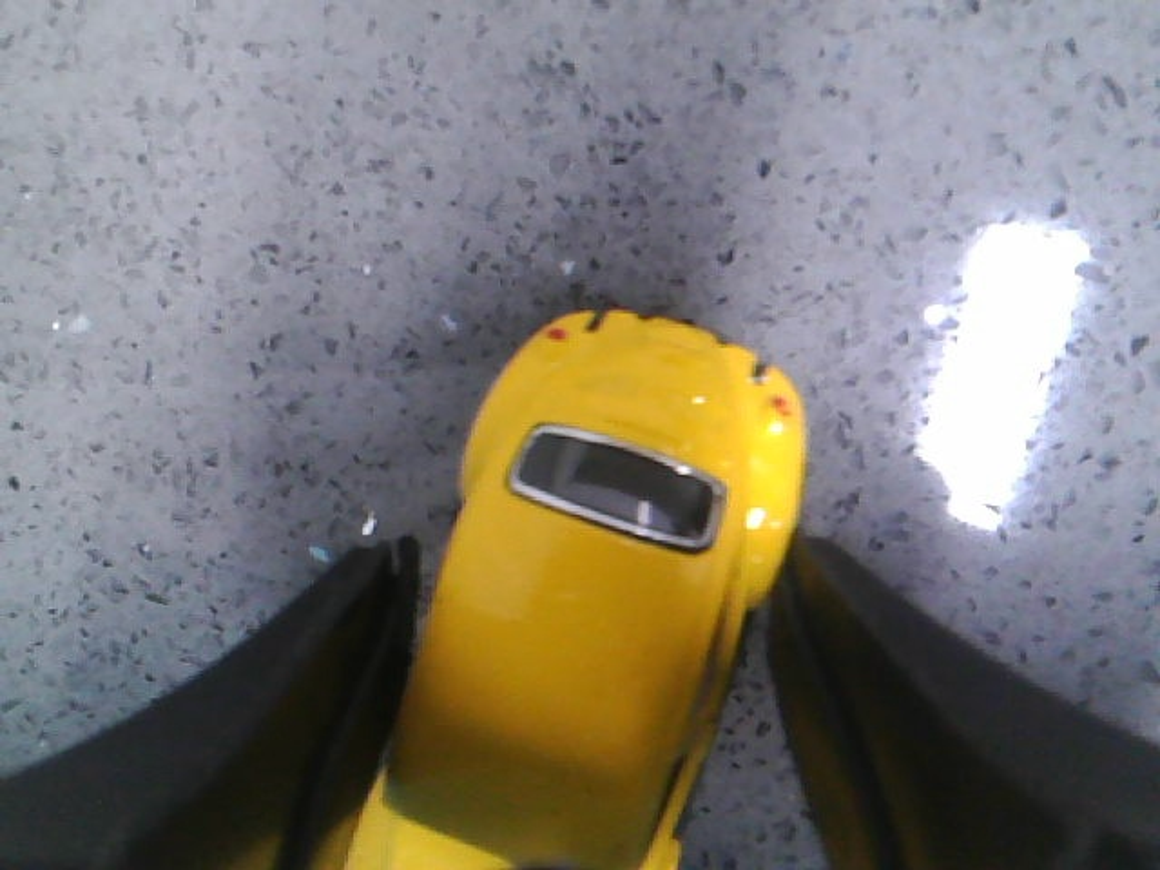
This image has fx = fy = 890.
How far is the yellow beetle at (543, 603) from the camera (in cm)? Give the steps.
Real size ≈ 3.9 cm
Opposite edges: (441, 574), (733, 659)
Apparent size = √((733 − 441)² + (659 − 574)²) = 304 px
Distance = focal length × real size / apparent size = 890 × 3.9 / 304 = 11.4 cm
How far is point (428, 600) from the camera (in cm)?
14.5
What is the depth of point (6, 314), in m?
0.161
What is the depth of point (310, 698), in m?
0.087
